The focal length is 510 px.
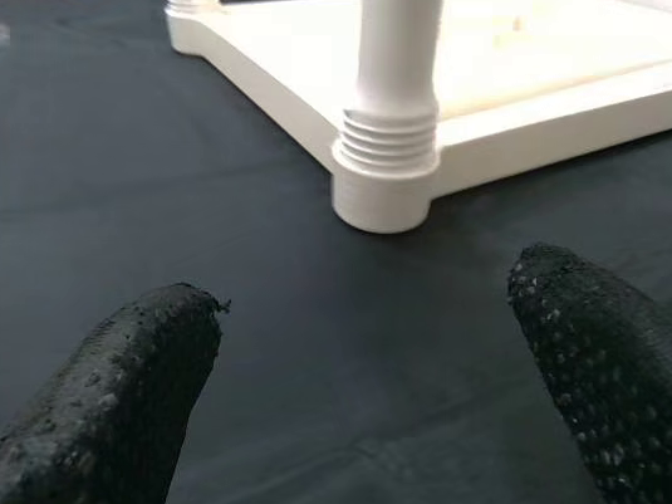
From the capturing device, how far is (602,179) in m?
0.29

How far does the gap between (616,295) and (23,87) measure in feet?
1.31

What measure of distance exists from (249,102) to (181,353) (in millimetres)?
310

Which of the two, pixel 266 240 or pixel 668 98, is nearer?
pixel 266 240

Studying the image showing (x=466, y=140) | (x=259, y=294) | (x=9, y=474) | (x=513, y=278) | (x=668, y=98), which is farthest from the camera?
(x=668, y=98)

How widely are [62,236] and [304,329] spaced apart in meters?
0.12

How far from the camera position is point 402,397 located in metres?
0.17

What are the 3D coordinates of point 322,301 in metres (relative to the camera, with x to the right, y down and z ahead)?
(-0.006, 0.019, 0.203)

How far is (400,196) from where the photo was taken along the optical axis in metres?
0.23

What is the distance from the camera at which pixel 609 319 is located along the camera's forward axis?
0.239 ft

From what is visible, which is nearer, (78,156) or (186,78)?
(78,156)

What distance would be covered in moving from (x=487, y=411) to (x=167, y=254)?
0.469 feet

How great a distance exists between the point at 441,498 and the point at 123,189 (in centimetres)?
20.6

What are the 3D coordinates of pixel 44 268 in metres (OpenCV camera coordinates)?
(-0.119, 0.007, 0.209)

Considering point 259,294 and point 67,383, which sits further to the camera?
point 259,294

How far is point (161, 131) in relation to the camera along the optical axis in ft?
1.03

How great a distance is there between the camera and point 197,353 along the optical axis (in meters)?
0.09

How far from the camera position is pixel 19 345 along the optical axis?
177mm

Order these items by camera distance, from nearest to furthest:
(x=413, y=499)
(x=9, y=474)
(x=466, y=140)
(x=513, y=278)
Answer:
(x=9, y=474) → (x=513, y=278) → (x=413, y=499) → (x=466, y=140)

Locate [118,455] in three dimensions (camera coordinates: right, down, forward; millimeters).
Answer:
(-26, 25, 62)

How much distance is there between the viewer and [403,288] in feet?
0.70

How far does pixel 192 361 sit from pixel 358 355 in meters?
0.10

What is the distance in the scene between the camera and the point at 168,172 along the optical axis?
10.84 inches
